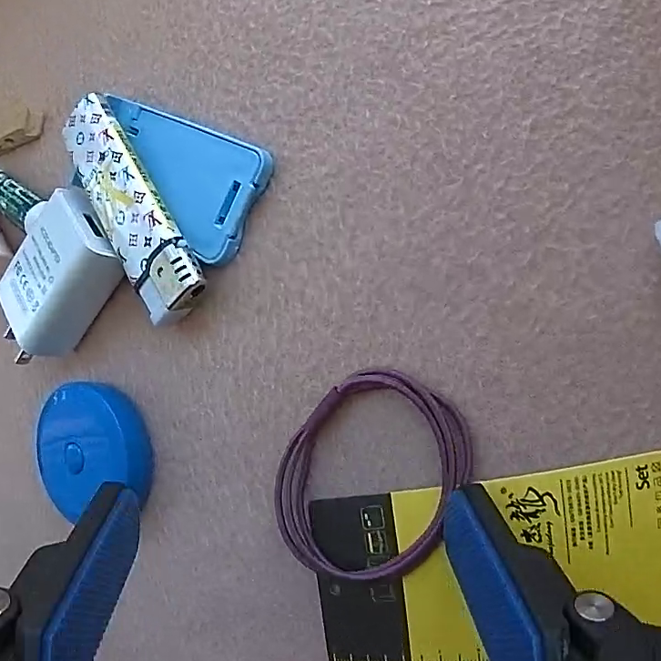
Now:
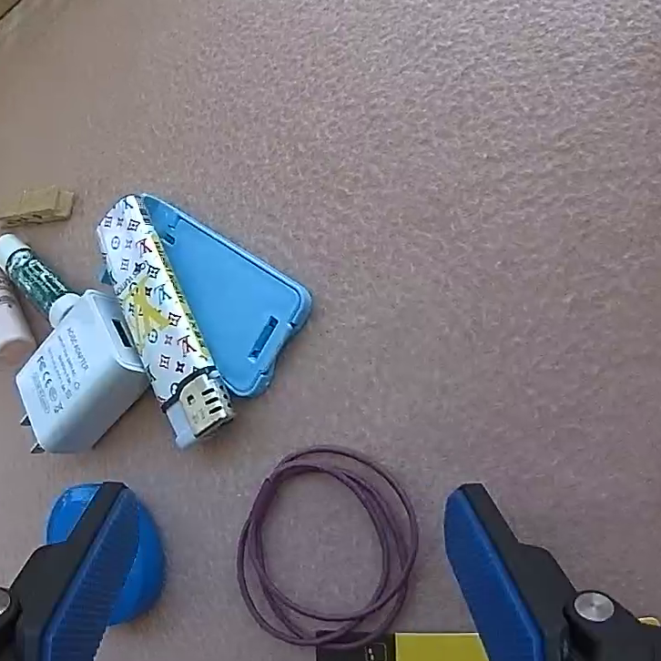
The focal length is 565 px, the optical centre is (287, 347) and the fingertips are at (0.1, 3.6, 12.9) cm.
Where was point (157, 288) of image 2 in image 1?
[122, 171]
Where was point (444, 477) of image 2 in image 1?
[422, 315]
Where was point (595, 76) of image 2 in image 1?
out of view
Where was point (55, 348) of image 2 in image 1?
[30, 249]
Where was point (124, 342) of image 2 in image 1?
[95, 232]
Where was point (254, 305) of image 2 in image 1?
[217, 173]
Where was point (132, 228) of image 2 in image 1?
[94, 121]
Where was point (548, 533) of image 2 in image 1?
[537, 364]
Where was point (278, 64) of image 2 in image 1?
out of view
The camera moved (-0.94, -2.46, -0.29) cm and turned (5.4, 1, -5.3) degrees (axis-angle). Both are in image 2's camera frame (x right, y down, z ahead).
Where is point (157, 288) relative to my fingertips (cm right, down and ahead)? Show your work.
Match in image 1: (122, 171)
Lens distortion: too large to triangulate
Depth by eye ≈ 16.4 cm
Right of the camera ≈ -3.9 cm
Down from the camera ≈ -1.8 cm
From the fingertips = (right, down, depth) - fingertips = (-3.9, -1.8, 16.4) - (0.1, 3.6, 12.9) = (-4.0, -5.4, 3.5) cm
Between the fingers? no
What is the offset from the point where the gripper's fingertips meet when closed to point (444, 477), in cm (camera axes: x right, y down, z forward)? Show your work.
Match in image 1: (422, 315)
Lens distortion: small
Without the rotation = (422, 315) rotated by (-5.4, -1, 5.3) degrees = (412, 380)
Disparity in y = 380 - 477 = -97 px
Pixels from centre = 380 - 347 = 33 px
Depth = (focal length · move down - pixels from centre · move ahead) / disparity = (565 · (-2.46) - 33 · (-0.29)) / (-97) = (-1389.9 - (-9.57)) / (-97) = -1380.33 / (-97) = 14.2 cm
Right of the camera ≈ 4.1 cm
Down from the camera ≈ 3.4 cm
From the fingertips = (right, down, depth) - fingertips = (4.1, 3.4, 14.2) - (0.1, 3.6, 12.9) = (4.0, -0.2, 1.3) cm
Between the fingers? maybe
